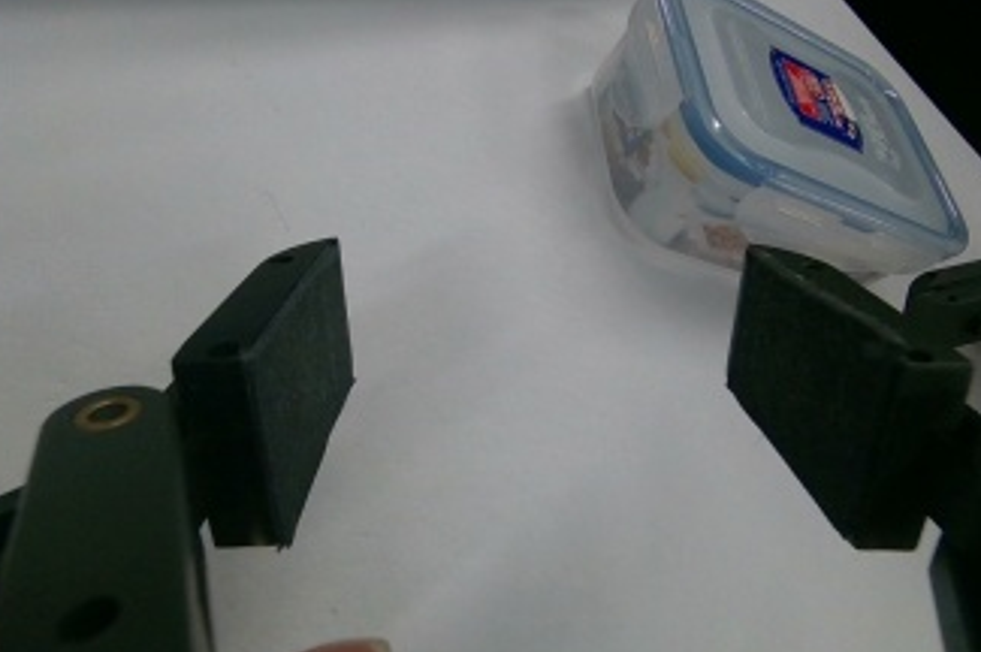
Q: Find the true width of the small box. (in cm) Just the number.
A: 13.4
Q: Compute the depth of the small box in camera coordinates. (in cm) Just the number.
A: 19.4
